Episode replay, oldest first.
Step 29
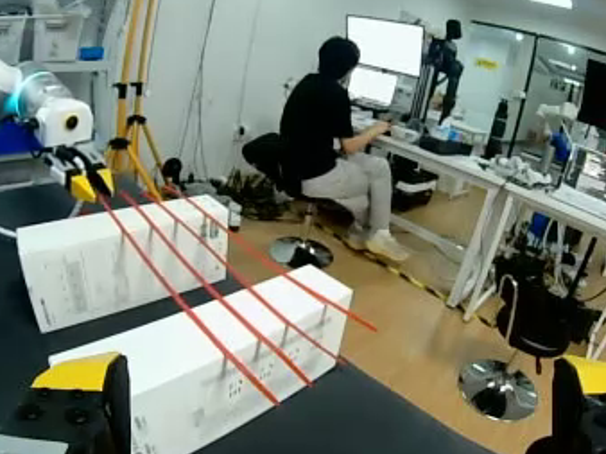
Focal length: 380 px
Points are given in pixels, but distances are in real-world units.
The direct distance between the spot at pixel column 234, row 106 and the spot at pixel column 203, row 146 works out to 0.40 m.
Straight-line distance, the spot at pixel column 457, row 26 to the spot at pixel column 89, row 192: 3.46 m.
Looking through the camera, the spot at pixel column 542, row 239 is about 2.53 m away.
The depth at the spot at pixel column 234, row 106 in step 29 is 2.89 m.
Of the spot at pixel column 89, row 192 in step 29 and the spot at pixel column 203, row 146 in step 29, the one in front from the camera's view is the spot at pixel column 89, row 192 in step 29.
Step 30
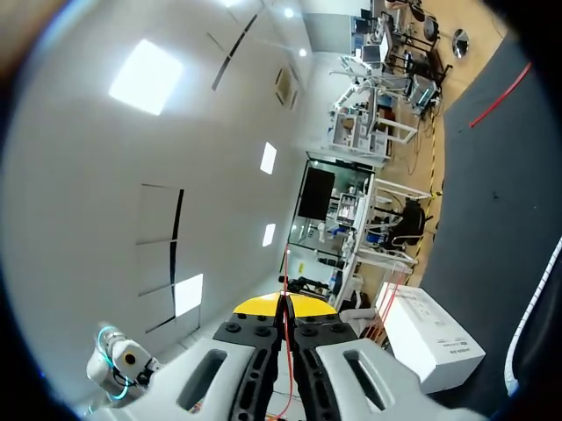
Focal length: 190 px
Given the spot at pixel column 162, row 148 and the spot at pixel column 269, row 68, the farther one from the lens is the spot at pixel column 269, row 68.
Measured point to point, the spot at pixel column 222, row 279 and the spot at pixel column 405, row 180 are 3.65 m apart.
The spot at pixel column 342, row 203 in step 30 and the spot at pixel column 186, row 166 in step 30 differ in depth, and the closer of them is the spot at pixel column 186, row 166 in step 30.
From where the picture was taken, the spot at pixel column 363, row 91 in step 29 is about 2.53 m away.
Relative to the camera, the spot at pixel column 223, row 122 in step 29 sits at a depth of 2.88 m.
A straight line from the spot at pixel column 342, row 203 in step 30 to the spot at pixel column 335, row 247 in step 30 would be 4.00 m long.
